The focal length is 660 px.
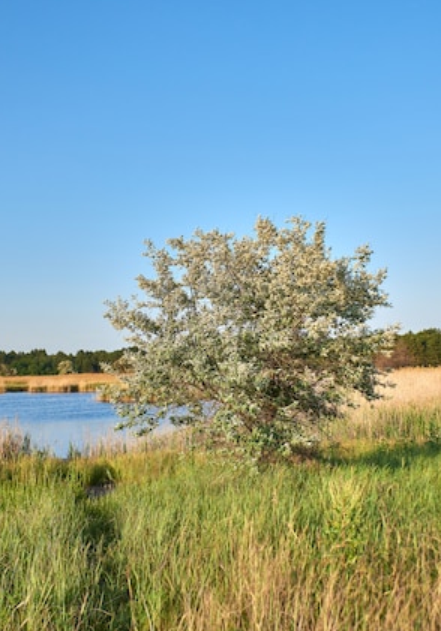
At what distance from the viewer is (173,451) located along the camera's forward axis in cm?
1125

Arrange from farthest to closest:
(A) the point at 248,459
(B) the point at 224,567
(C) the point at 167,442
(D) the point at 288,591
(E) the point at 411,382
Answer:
(E) the point at 411,382 → (C) the point at 167,442 → (A) the point at 248,459 → (B) the point at 224,567 → (D) the point at 288,591

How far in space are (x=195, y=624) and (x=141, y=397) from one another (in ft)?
17.1

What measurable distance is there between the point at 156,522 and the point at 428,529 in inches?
90.0

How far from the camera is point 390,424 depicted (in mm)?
16231

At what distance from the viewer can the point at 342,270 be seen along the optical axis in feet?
29.0

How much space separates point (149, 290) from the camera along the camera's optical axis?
8.96 meters

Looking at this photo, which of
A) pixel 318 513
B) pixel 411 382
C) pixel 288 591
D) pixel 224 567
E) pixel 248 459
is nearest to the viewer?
pixel 288 591

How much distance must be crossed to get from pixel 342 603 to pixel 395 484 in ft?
9.88

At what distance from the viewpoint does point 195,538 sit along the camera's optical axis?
499 cm

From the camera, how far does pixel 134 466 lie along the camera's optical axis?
36.4ft

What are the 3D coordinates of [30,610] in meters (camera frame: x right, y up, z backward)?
(-1.04, -1.62, -3.58)

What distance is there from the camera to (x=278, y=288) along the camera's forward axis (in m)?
8.32

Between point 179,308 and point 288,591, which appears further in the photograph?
point 179,308

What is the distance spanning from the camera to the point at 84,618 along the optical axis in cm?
386

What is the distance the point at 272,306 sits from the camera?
8367 millimetres

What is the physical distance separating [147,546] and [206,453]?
3.53 m

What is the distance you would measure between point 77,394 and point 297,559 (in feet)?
157

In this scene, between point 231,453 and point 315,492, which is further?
point 231,453

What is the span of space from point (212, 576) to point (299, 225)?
5.72 m

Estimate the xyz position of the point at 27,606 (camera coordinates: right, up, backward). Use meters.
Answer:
(-1.12, -1.69, -3.78)

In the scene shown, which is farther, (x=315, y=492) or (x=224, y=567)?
(x=315, y=492)

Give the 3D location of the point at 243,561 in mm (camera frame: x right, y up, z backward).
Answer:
(153, -1617, -4237)
